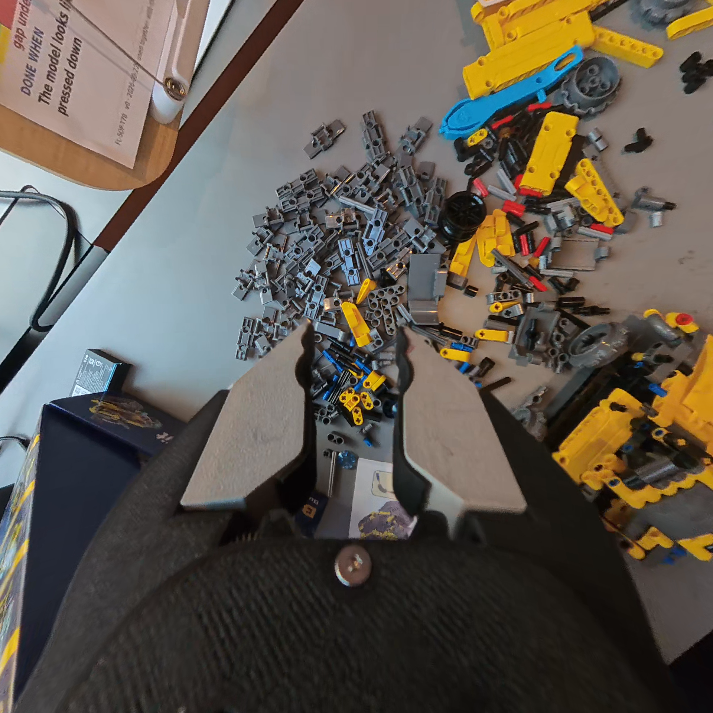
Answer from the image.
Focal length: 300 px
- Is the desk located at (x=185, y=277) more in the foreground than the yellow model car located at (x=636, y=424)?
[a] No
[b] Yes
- a
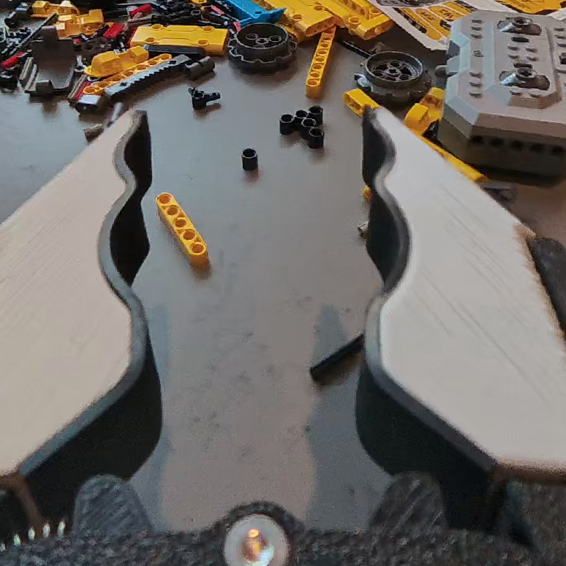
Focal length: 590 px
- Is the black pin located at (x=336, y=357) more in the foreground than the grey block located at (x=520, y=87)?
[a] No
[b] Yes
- b
